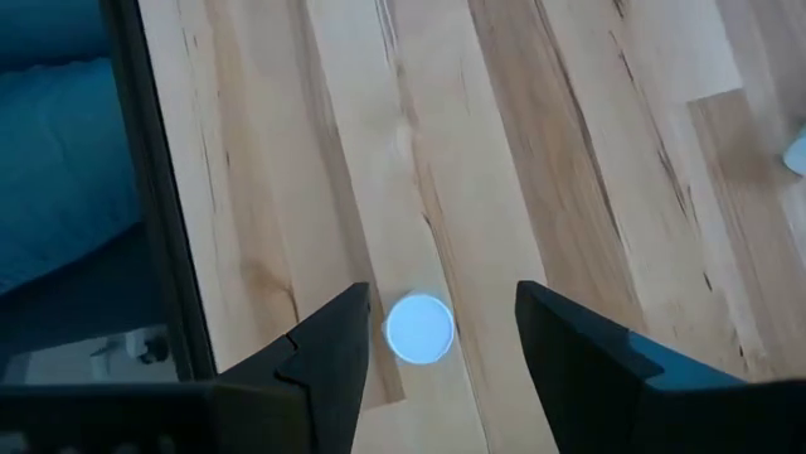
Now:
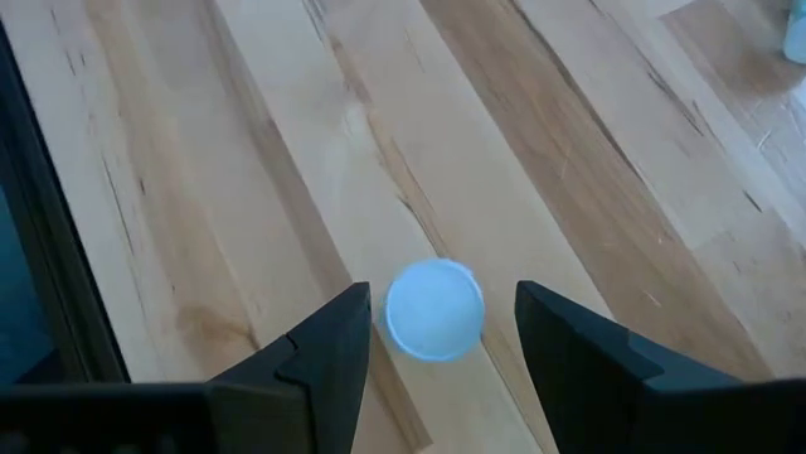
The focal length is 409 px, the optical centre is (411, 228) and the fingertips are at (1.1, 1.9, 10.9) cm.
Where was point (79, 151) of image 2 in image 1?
[185, 121]
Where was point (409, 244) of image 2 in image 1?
[422, 254]
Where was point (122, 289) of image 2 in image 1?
[204, 236]
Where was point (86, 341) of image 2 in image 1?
[175, 268]
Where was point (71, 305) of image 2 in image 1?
[167, 240]
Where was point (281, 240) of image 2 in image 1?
[325, 227]
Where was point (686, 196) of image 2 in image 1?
[654, 264]
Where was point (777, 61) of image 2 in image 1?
[776, 166]
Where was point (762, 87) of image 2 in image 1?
[753, 187]
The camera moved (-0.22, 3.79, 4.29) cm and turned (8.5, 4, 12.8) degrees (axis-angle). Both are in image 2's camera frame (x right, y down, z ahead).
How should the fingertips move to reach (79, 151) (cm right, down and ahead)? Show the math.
Match in image 1: (185, 121)
Lens distortion: small
With the camera's turn undone = (185, 121) rotated by (-8.5, -4, -12.8) degrees = (139, 237)
Disparity in y = 237 - 151 = 86 px
Pixels from centre = 237 - 228 = 9 px
Depth = (focal length * move down - pixels from centre * move ahead) / disparity = (409 * 3.79 - 9 * 4.29) / 86 = (1550.11 - 38.61) / 86 = 1511.5 / 86 = 17.6 cm
Right of the camera ~ -14.5 cm
Down from the camera ~ -3.3 cm
Offset = (right, down, depth) - fingertips = (-14.5, -3.3, 17.6) - (1.1, 1.9, 10.9) = (-15.6, -5.2, 6.7) cm
Would closing now pinch that exact spot? no
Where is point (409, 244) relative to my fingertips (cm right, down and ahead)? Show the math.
Match in image 1: (422, 254)
Lens distortion: small
With the camera's turn undone = (422, 254) rotated by (-8.5, -4, -12.8) degrees = (406, 316)
Disparity in y = 316 - 244 = 72 px
Pixels from centre = 316 - 228 = 88 px
Depth = (focal length * move down - pixels from centre * move ahead) / disparity = (409 * 3.79 - 88 * 4.29) / 72 = (1550.11 - 377.52) / 72 = 1172.59 / 72 = 16.3 cm
Right of the camera = (x - centre x) * depth / focal length = (409 - 411) * 16.3 / 409 = -0.1 cm
Down from the camera = (y - centre y) * depth / focal length = (244 - 228) * 16.3 / 409 = 0.6 cm
Offset = (right, down, depth) - fingertips = (-0.1, 0.6, 16.3) - (1.1, 1.9, 10.9) = (-1.2, -1.3, 5.4) cm
Would closing now pinch that exact spot? no
